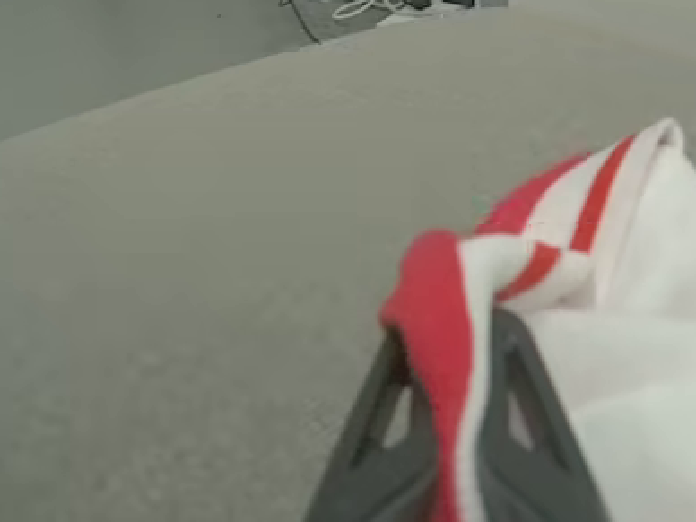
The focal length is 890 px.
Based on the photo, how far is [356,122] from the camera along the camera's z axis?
1.364 feet

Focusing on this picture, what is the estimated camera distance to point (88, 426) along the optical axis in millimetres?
266

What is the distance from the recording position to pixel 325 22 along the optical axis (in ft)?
5.814

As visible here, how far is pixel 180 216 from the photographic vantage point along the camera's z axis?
1.167 feet

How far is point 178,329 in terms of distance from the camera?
29.6cm

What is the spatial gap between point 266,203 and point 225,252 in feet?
0.115

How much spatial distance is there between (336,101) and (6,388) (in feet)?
0.723

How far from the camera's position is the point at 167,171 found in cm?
38.8

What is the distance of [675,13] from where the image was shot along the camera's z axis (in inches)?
31.85

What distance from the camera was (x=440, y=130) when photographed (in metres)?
0.401

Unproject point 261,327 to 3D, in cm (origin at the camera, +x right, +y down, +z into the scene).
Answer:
(-2.8, 2.1, 29.1)

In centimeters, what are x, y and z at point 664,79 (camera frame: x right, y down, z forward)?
(16.5, -9.6, 44.1)

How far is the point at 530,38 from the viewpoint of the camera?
51.2 centimetres

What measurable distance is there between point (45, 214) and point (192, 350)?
116mm

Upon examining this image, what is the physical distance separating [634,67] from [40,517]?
1.192 feet

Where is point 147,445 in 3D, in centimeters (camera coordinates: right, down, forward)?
(-5.6, 5.2, 25.6)
